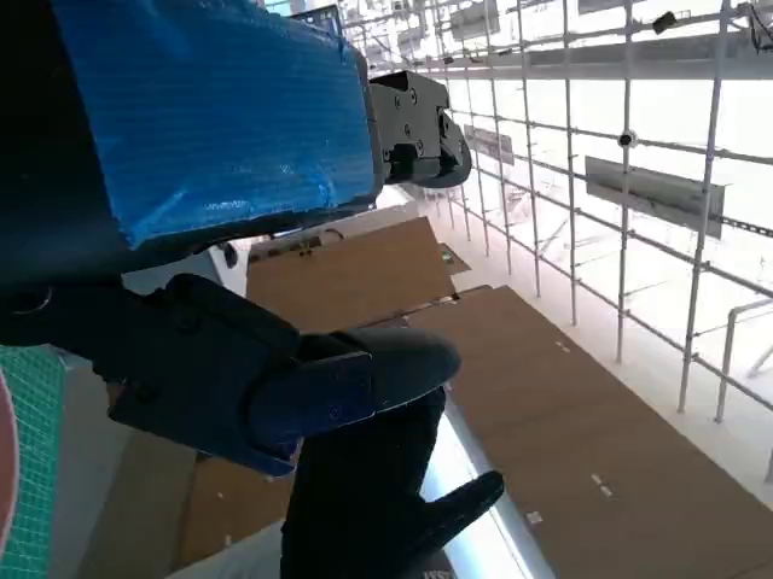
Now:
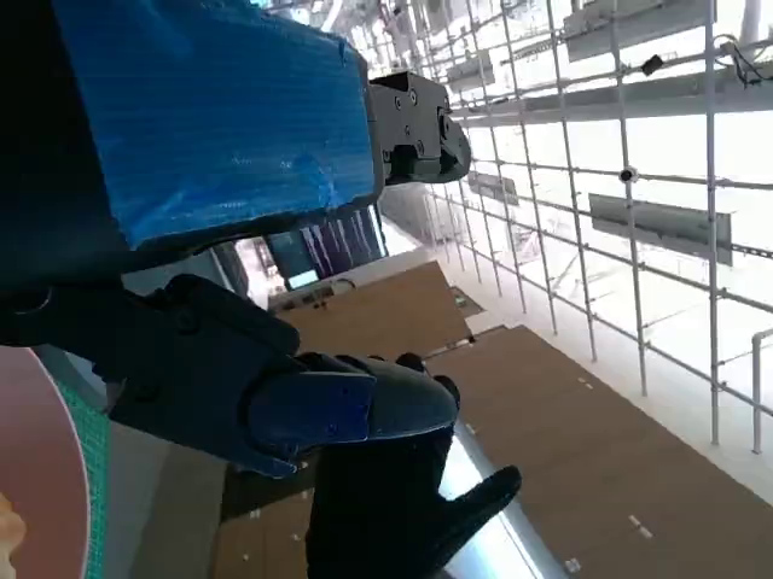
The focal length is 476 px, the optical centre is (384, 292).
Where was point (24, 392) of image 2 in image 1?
out of view
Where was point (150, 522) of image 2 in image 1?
[126, 459]
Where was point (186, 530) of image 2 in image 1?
[162, 467]
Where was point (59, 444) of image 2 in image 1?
out of view
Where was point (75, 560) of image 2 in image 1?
out of view
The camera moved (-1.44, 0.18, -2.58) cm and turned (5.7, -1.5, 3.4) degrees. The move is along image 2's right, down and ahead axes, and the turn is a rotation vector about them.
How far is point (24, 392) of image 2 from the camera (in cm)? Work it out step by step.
Same point in image 1: out of view, so can't triangulate
Estimated depth ≈ 28.5 cm
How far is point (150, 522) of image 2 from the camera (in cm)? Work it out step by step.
Same point in image 1: (126, 459)
Lens distortion: small
Without the rotation = (126, 459) rotated by (-5.7, 1.5, -3.4) degrees = (143, 527)
Shift in x = 143 - 150 = -7 px, too small to triangulate
Estimated depth ≈ 196.1 cm
